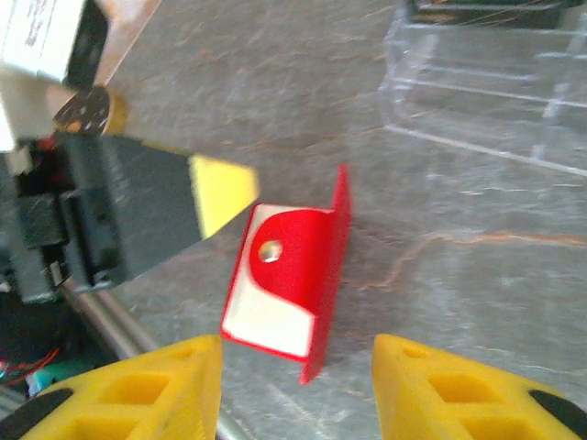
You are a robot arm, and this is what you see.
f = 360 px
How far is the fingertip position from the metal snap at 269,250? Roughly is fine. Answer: Right now, the metal snap at 269,250 is 11 cm from the gripper tips.
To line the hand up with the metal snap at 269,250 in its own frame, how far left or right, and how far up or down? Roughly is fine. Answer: In gripper coordinates, pointing the fingers straight at the metal snap at 269,250 calls for a shift of 2 cm left and 3 cm down.
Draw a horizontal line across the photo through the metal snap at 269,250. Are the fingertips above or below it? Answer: The fingertips appear below the metal snap at 269,250 in the photo.
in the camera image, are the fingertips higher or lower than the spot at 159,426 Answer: In the camera image, the fingertips appear higher than the spot at 159,426.
